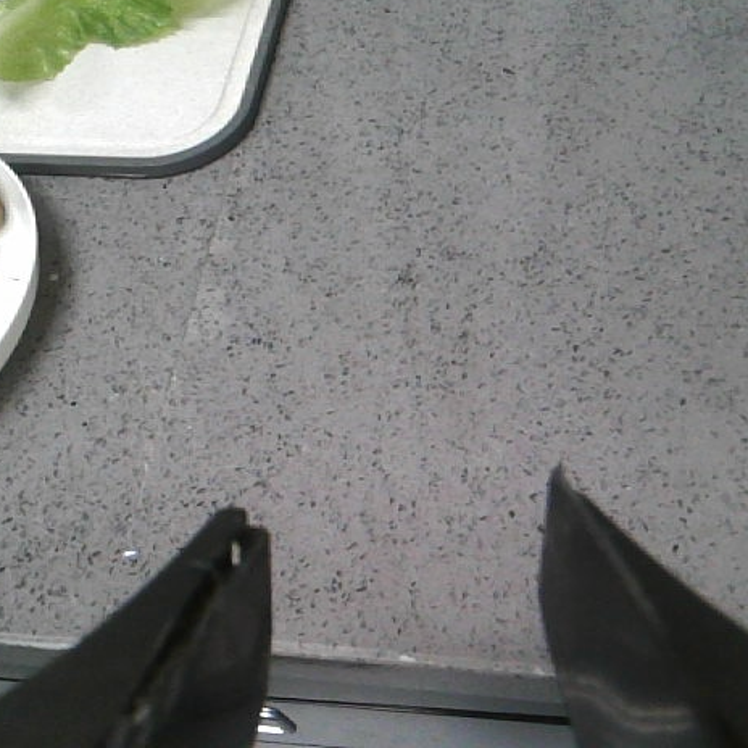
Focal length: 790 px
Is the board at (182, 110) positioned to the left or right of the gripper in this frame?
left
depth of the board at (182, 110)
about 37.2 cm
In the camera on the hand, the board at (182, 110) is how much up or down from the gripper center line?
up 4.2 cm
